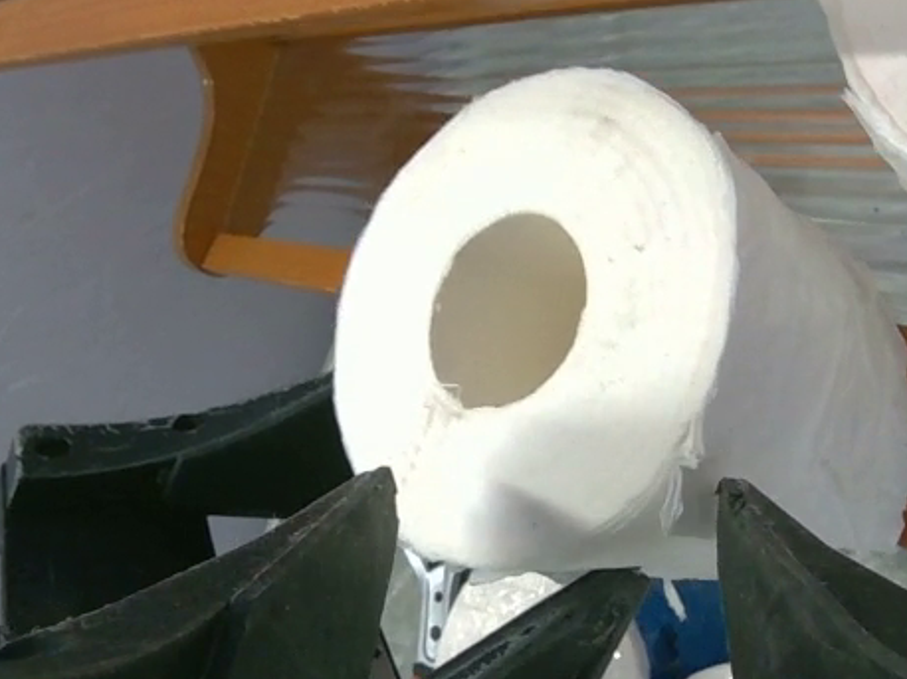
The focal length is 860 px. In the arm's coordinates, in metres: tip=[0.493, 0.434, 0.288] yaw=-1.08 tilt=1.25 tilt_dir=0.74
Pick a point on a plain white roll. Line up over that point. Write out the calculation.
Plain white roll: pixel (618, 339)
Where the gripper would land: (561, 494)
Offset right in the picture ≈ 0.013 m
Offset up in the picture ≈ 0.026 m
Picture right, in the arm's axes = (cos(yaw), sin(yaw)) = (cos(-1.08), sin(-1.08)) = (0.471, -0.882)
Picture up, in the arm's axes = (-sin(yaw), cos(yaw)) = (0.882, 0.471)
Move = offset right × picture right + offset up × picture up = 0.013 × (0.471, -0.882) + 0.026 × (0.882, 0.471) = (0.029, 0.001) m
Goal = tip + move = (0.493, 0.434) + (0.029, 0.001) = (0.522, 0.435) m
Length of the move = √(0.029² + 0.001²) = 0.029 m
Lined up already (within 0.02 m)? 0.029 ≥ 0.02, so no
